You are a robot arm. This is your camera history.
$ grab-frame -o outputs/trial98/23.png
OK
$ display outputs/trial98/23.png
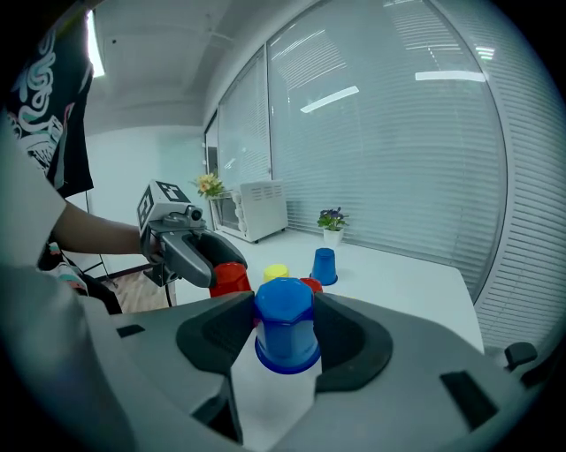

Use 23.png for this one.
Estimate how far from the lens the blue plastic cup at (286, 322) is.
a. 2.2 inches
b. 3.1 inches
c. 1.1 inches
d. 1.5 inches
b. 3.1 inches
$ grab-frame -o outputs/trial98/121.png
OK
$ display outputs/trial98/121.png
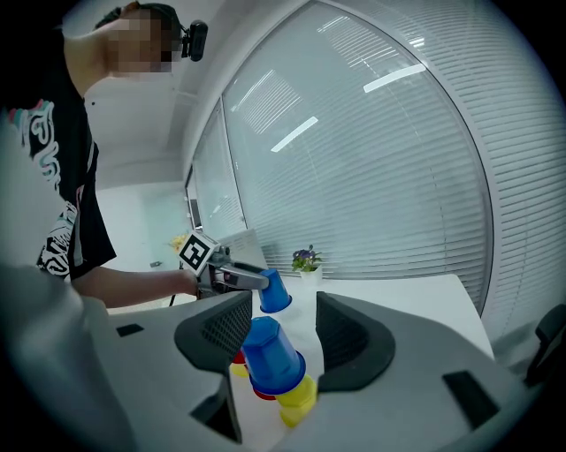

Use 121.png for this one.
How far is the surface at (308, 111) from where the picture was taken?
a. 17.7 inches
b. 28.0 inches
a. 17.7 inches
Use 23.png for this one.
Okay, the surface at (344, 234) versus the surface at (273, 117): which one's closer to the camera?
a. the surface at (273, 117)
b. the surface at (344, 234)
b. the surface at (344, 234)
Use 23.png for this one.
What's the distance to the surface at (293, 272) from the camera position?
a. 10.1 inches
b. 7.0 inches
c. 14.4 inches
c. 14.4 inches
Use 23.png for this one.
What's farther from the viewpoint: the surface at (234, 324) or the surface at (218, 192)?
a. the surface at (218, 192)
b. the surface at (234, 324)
a. the surface at (218, 192)
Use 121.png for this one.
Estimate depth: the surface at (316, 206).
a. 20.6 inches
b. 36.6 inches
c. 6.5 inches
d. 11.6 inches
a. 20.6 inches
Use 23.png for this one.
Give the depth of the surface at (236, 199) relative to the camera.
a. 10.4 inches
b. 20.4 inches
b. 20.4 inches
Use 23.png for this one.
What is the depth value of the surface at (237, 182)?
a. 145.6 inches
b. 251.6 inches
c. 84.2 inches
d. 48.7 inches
d. 48.7 inches
